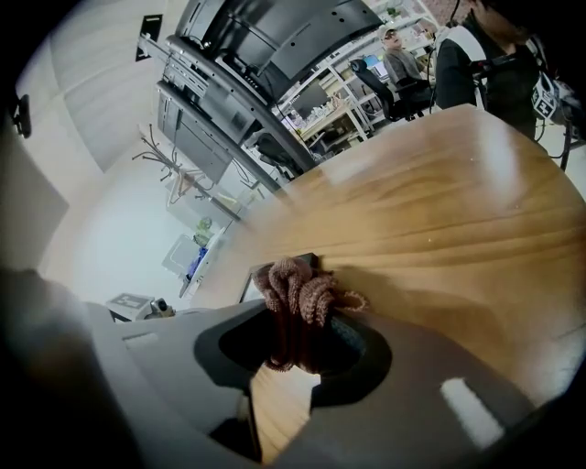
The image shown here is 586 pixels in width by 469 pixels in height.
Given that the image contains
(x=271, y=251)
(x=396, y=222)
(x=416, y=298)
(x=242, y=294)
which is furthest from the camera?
(x=271, y=251)

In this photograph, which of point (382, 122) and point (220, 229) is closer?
point (220, 229)

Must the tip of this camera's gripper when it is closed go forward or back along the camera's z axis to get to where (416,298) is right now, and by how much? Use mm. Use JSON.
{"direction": "back", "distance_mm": 33}

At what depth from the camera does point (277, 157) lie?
139.8 centimetres

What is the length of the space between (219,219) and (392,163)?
165.9 centimetres

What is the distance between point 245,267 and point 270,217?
0.525 feet

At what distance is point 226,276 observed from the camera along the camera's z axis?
37.6cm

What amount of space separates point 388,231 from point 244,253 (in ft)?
1.146

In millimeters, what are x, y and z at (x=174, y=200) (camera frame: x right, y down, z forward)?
(-875, -238, 796)

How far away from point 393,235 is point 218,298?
397 millimetres

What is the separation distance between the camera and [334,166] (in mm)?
309

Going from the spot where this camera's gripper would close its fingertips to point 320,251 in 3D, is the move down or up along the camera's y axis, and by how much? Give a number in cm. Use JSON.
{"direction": "up", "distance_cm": 3.0}

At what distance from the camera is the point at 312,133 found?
1694 mm

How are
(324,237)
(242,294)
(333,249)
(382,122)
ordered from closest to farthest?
(333,249) < (324,237) < (242,294) < (382,122)

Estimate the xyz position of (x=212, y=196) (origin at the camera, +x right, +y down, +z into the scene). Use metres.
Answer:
(-0.636, -0.282, 0.952)

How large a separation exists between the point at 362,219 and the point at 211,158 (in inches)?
34.96

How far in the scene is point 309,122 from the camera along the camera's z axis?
1975mm

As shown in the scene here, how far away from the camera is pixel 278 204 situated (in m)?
0.423

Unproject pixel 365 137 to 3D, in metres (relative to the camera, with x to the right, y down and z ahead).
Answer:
(0.870, -1.187, 1.417)

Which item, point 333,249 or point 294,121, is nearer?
point 333,249

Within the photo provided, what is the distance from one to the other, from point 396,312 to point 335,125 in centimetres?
324.3

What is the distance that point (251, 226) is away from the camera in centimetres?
50.2

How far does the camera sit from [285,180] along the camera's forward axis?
271.7 centimetres

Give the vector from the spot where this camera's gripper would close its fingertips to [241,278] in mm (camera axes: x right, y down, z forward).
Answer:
(-116, 48, 186)

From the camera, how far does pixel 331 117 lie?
4.658 ft

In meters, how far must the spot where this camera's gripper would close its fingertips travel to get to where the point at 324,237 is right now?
0.102
